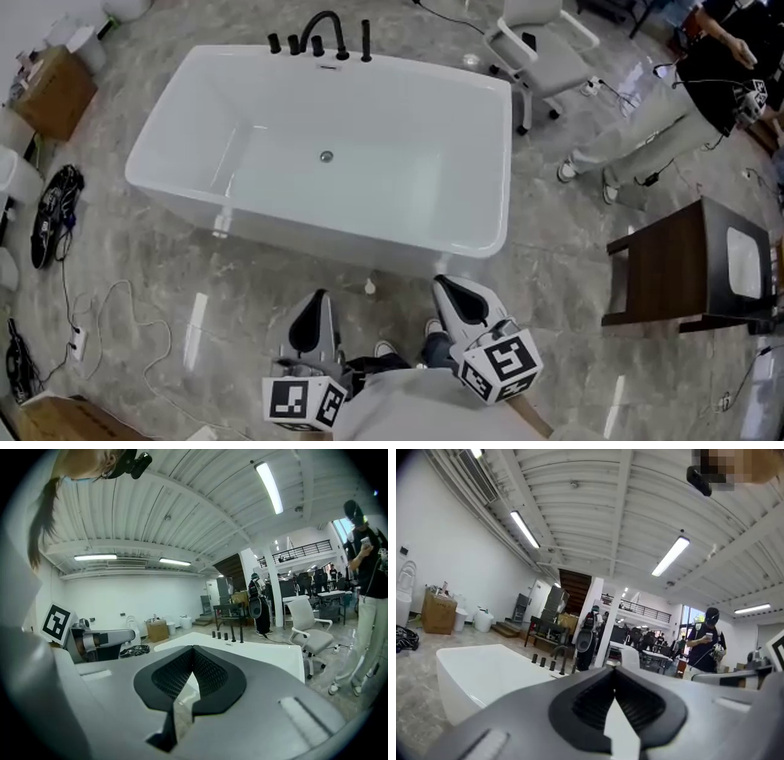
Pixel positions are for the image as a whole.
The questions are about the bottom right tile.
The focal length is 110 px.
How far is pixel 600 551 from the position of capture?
2.721 metres

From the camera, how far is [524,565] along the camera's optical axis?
3.977 metres

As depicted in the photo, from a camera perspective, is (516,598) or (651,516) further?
(516,598)

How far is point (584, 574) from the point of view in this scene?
405.9cm

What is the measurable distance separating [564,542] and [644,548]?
1962 mm

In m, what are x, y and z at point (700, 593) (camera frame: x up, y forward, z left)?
(0.418, 2.450, -3.295)

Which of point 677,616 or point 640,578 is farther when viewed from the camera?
point 677,616

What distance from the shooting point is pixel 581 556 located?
321.0 centimetres

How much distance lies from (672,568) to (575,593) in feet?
11.628

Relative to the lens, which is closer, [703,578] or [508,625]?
[703,578]

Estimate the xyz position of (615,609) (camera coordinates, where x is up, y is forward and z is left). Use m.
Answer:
(-0.148, 3.191, -0.717)

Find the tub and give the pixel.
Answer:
(482,673)

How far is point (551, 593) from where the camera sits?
12.211ft

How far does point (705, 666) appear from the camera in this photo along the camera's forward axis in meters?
0.738

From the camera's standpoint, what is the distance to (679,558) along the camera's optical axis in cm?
177.0

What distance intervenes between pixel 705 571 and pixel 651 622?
3.433 meters

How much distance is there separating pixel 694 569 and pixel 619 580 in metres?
2.049

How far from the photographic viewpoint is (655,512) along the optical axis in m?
1.237
